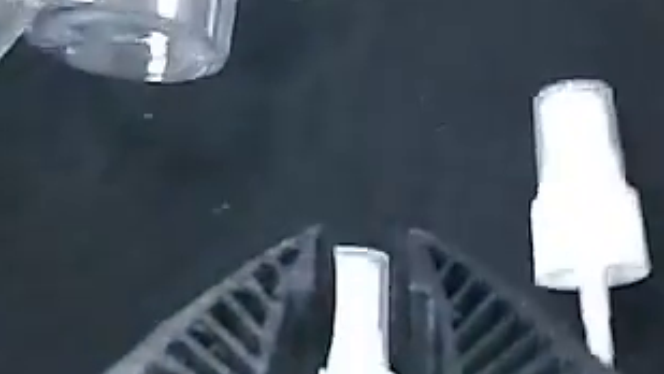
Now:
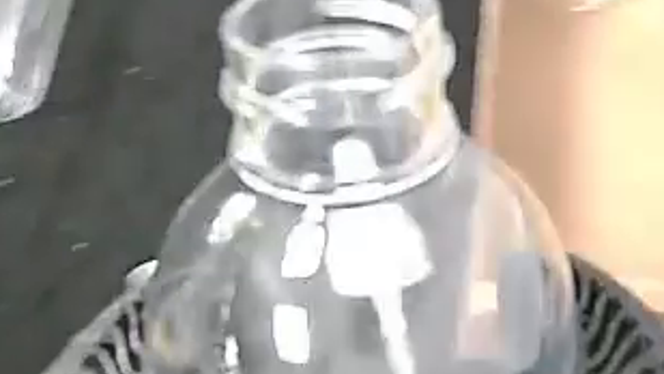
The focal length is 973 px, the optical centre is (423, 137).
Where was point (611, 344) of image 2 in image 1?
on the gripper
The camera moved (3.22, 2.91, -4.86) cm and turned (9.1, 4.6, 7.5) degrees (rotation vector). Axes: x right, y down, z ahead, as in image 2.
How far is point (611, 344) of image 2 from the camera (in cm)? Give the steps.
Same point in image 1: it moves with the camera, so can't triangulate
Depth by eye ≈ 10.6 cm
